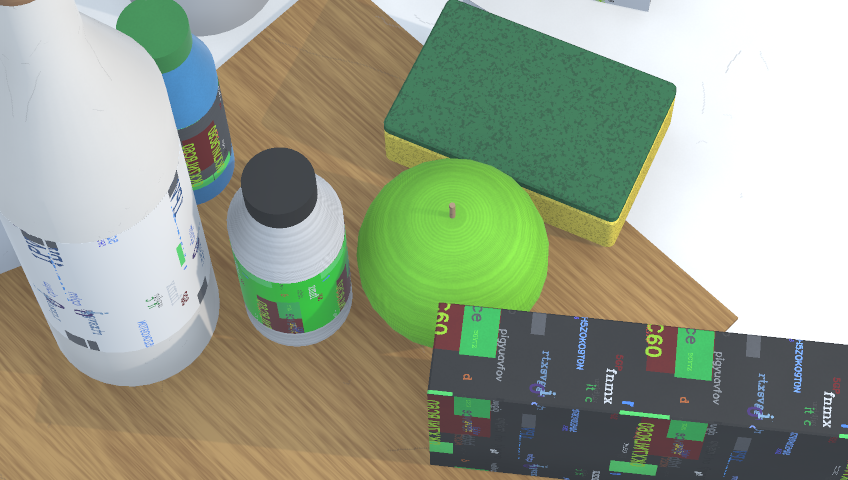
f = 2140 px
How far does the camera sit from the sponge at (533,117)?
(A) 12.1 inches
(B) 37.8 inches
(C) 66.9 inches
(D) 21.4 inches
B

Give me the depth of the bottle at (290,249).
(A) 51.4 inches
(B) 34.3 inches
B

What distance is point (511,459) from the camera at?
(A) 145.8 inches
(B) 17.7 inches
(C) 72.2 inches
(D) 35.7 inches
D

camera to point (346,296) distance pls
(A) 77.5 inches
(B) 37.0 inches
B

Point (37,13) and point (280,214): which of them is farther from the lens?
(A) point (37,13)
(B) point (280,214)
B

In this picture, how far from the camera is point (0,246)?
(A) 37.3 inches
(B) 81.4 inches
A

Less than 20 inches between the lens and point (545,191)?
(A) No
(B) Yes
A

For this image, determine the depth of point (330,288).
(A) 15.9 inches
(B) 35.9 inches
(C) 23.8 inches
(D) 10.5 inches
B

